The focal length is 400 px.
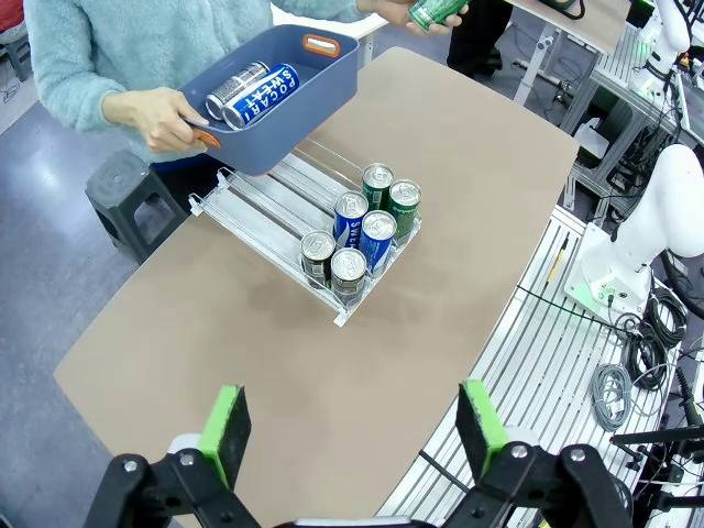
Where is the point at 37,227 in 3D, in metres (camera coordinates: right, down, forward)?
(-1.730, -0.225, 1.675)

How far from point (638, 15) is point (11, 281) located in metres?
4.182

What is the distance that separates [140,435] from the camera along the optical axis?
554mm

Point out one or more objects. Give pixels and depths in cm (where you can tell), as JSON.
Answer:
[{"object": "bench", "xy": [275, 364], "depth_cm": 62.6}, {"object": "held can", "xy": [438, 12]}, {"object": "blue Pocari Sweat can", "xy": [263, 95], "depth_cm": 57.1}]

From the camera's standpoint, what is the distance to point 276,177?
782 mm

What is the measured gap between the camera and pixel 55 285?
60.71 inches

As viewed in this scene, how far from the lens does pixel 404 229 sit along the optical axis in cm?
67.1

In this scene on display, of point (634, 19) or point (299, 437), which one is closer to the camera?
point (299, 437)

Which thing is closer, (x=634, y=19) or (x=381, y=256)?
(x=381, y=256)

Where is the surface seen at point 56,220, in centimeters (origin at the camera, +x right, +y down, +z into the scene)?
(-159.7, -25.6, 170.1)

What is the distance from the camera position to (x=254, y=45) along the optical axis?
61.4cm

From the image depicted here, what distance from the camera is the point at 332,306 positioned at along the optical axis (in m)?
0.668

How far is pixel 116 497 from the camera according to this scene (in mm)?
72

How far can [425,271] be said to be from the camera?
71.4 centimetres

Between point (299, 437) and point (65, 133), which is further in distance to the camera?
point (65, 133)

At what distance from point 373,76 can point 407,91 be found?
0.337 feet

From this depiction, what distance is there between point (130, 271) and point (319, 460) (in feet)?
4.768

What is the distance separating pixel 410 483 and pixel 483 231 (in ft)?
1.655
